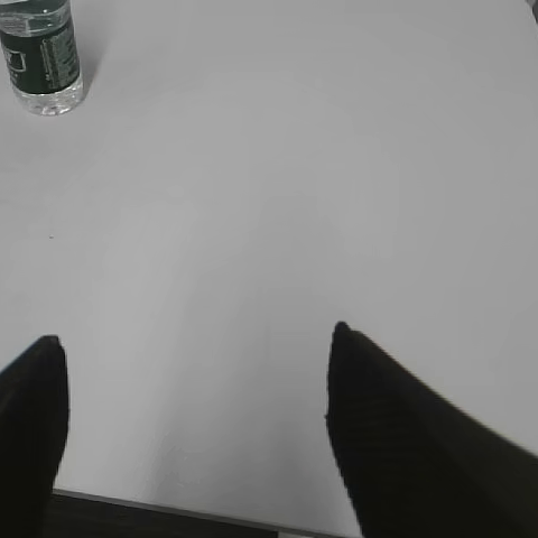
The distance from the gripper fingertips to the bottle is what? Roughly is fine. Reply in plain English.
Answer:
About 36cm from the bottle.
